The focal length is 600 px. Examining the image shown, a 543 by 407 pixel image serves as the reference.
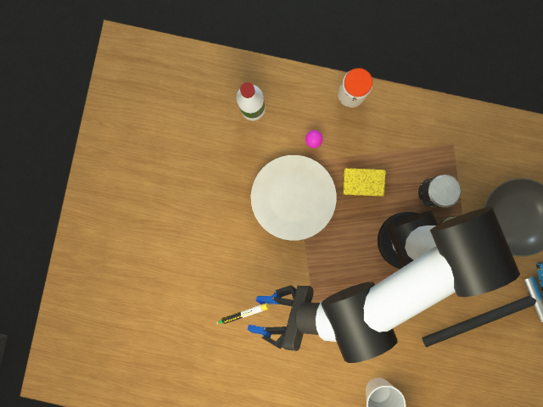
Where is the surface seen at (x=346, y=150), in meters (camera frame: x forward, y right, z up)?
(1.455, 0.183, 0.129)

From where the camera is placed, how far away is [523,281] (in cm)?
142.7

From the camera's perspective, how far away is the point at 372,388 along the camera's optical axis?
1360 mm

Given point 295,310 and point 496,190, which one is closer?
point 295,310

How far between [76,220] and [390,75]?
1314 millimetres

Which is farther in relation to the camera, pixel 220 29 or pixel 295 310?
pixel 220 29

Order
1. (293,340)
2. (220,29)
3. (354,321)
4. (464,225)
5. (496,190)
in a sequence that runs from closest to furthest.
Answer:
(464,225)
(354,321)
(293,340)
(496,190)
(220,29)

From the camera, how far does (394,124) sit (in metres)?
1.453

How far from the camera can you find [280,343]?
3.898 feet

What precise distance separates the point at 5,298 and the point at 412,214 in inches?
63.82

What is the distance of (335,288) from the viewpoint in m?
1.452

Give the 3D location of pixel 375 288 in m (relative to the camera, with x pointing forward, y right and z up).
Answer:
(1.064, 0.186, -0.152)

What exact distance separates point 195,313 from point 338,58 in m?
1.213

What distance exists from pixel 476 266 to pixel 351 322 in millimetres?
248

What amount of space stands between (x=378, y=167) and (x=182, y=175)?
480 millimetres

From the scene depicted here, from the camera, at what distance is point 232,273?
4.781 ft

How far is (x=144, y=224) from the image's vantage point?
146.3 cm

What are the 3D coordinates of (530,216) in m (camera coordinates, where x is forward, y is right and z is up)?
(1.440, 0.627, -0.032)

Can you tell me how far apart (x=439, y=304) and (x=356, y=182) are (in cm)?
36.2

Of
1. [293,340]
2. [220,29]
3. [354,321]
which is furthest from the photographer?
[220,29]

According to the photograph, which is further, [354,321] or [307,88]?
[307,88]

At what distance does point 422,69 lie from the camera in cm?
223.5

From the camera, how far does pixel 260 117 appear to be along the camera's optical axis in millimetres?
1446
